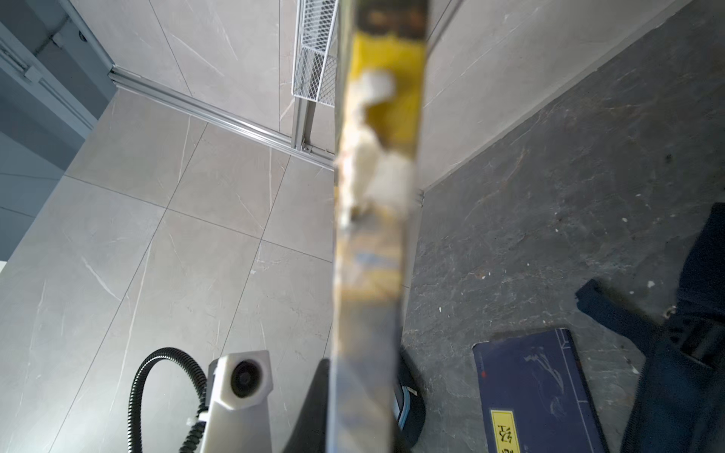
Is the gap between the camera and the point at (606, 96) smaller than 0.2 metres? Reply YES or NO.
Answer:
NO
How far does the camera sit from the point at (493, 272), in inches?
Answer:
17.0 inches
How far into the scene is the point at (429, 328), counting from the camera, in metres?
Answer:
0.560 metres
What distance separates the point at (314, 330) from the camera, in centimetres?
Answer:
68.0 centimetres
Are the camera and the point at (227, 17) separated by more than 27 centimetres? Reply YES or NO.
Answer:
YES
